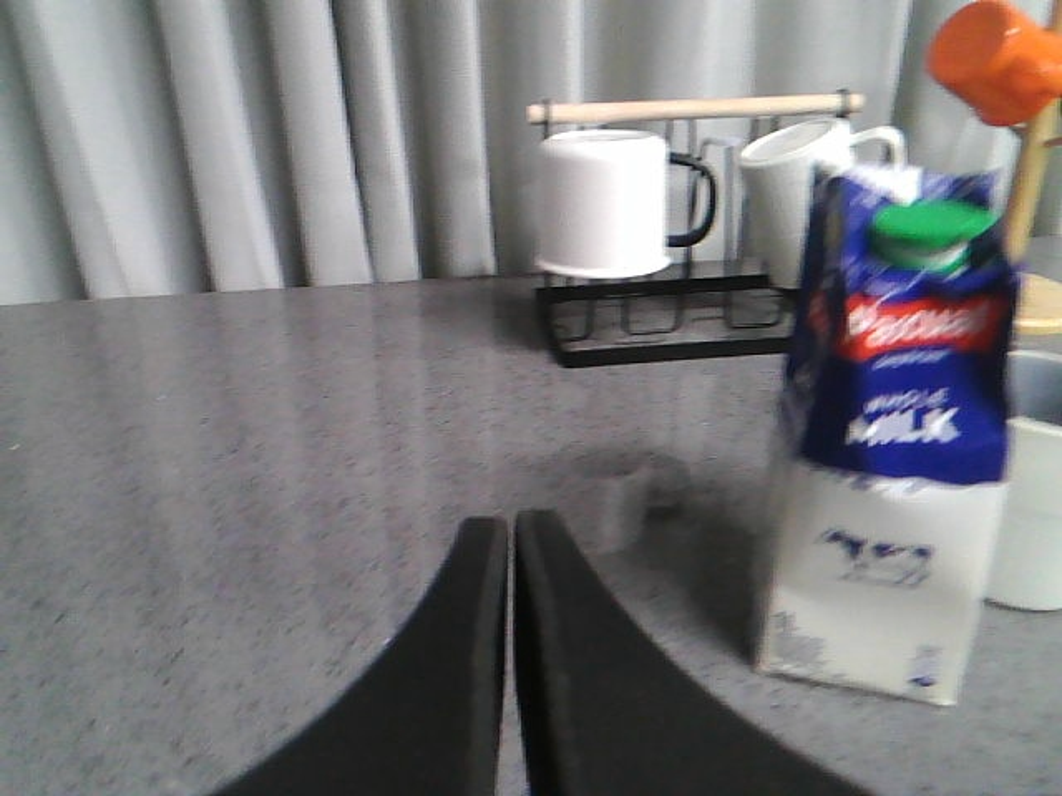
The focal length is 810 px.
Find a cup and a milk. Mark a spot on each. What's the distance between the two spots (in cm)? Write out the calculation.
Cup: pixel (1029, 499), depth ≈ 35.2 cm
Milk: pixel (895, 450), depth ≈ 27.5 cm
Difference in the image plane ≈ 9.6 cm
Depth difference = 35.2 − 27.5 = 7.7 cm
Distance = √(difference in the image plane² + depth difference²) = √(9.6² + 7.7²) = 12.3 cm
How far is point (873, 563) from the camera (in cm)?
29.8
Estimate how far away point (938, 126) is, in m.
0.779
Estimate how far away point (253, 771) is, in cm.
6.1
